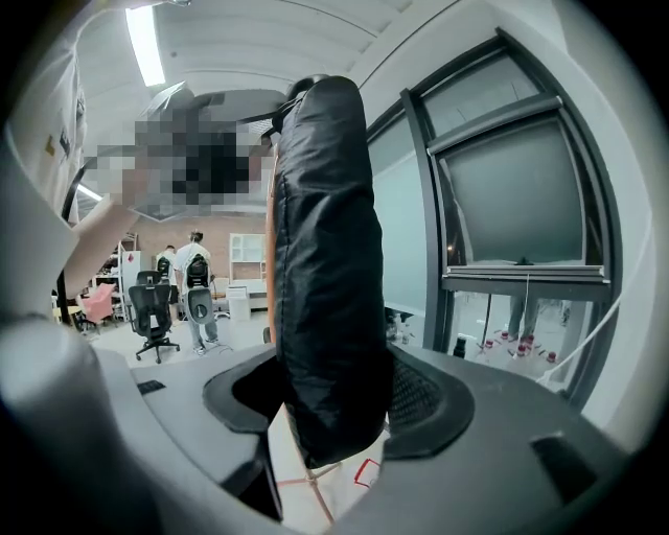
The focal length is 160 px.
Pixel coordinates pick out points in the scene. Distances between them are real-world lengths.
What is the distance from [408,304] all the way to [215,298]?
402.3cm

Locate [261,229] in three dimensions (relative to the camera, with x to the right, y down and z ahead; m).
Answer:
(-1.943, -0.933, 3.837)

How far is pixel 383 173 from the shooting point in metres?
1.34

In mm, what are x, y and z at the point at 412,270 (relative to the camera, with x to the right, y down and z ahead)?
(572, 38, 1118)

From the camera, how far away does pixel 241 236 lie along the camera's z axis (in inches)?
141.77

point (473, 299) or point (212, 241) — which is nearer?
point (473, 299)

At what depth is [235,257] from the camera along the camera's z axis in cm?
355.1

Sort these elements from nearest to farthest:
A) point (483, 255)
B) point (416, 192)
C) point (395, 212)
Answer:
point (483, 255) < point (416, 192) < point (395, 212)

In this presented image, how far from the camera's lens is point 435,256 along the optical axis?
82.7 centimetres

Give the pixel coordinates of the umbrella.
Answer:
[329,272]

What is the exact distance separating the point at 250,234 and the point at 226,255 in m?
0.80

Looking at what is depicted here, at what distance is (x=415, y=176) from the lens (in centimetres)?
103.1

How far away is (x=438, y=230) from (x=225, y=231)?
4.31 m

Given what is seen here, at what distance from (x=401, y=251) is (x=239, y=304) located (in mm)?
3384

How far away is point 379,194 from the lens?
1397 mm

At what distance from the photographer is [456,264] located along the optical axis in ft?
2.82

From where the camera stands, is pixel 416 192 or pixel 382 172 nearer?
pixel 416 192

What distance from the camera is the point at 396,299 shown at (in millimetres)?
1260
